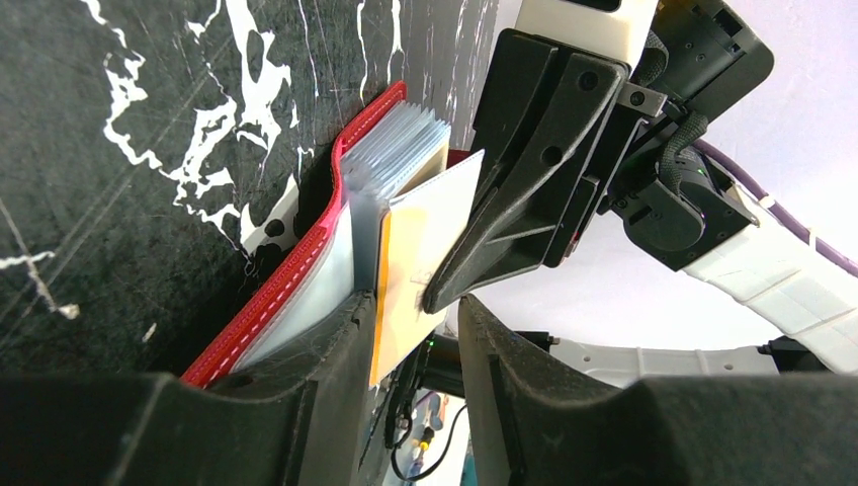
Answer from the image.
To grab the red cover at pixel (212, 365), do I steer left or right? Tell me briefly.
Going by the photo, left.
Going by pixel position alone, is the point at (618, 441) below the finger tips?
Yes.
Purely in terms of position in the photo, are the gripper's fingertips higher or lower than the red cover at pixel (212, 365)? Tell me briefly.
In the photo, the gripper's fingertips appear higher than the red cover at pixel (212, 365).
